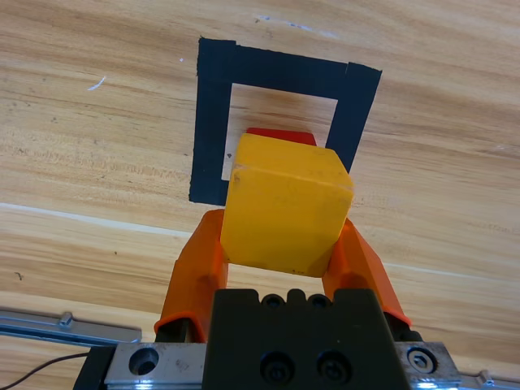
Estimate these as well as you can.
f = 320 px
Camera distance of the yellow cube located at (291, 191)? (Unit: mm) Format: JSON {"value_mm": 109}
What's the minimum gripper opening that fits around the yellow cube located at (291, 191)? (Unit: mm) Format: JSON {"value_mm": 42}
